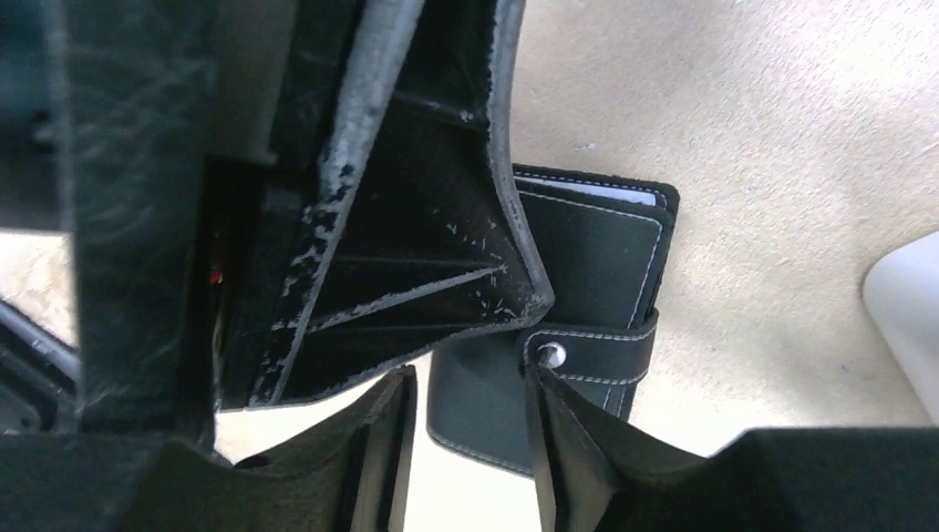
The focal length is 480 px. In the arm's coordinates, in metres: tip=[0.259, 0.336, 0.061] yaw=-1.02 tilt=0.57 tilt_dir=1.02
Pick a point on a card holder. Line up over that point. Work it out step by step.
Card holder: at (601, 216)
Where the gripper would land: (486, 363)
Offset right in the picture ≈ 0.035 m
Offset up in the picture ≈ 0.051 m
Picture right, in the arm's axes = (cos(yaw), sin(yaw)) = (cos(-1.02), sin(-1.02)) = (0.523, -0.852)
Picture up, in the arm's axes = (-sin(yaw), cos(yaw)) = (0.852, 0.523)
Move = offset right · picture right + offset up · picture up = 0.035 · (0.523, -0.852) + 0.051 · (0.852, 0.523) = (0.062, -0.003) m
New position = tip + move = (0.259, 0.336) + (0.062, -0.003) = (0.321, 0.333) m
Length of the move = √(0.062² + (-0.003)²) = 0.062 m
Lined up already (within 0.02 m)? 0.062 ≥ 0.02, so no
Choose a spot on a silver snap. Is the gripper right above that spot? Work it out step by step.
Silver snap: at (553, 351)
Where the gripper would land: (486, 363)
Offset right in the picture ≈ 0.022 m
Offset up in the picture ≈ 0.007 m
Picture right, in the arm's axes = (cos(yaw), sin(yaw)) = (cos(-1.02), sin(-1.02)) = (0.523, -0.852)
Picture up, in the arm's axes = (-sin(yaw), cos(yaw)) = (0.852, 0.523)
Move = offset right · picture right + offset up · picture up = 0.022 · (0.523, -0.852) + 0.007 · (0.852, 0.523) = (0.017, -0.015) m
New position = tip + move = (0.259, 0.336) + (0.017, -0.015) = (0.276, 0.321) m
Length of the move = √(0.017² + (-0.015)²) = 0.023 m
Lined up (within 0.02 m)? 0.023 ≥ 0.02, so no
